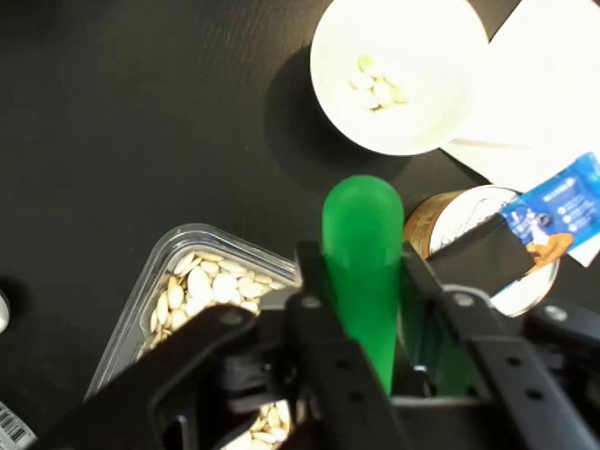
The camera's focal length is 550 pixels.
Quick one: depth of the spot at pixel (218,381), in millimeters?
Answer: About 113 mm.
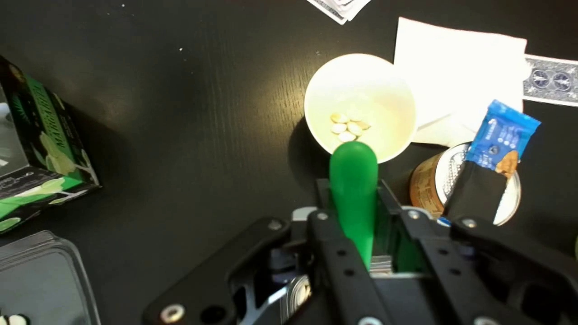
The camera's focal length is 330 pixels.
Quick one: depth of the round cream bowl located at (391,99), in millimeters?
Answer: About 347 mm.
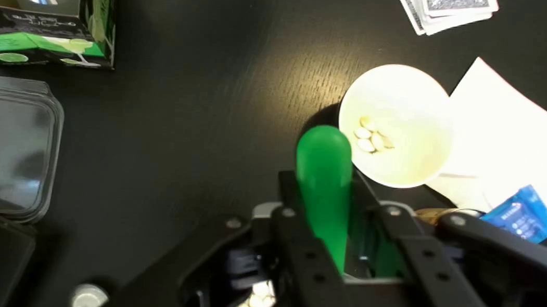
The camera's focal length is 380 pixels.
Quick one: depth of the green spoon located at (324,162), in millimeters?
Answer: About 149 mm.
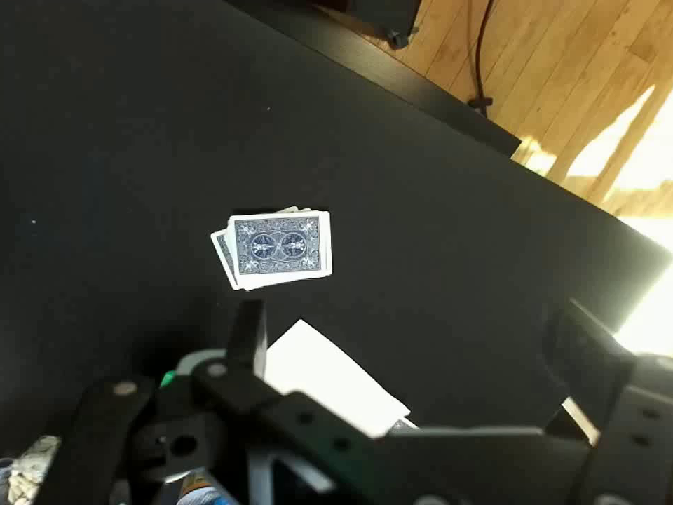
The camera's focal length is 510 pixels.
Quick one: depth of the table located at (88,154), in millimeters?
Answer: About 456 mm.
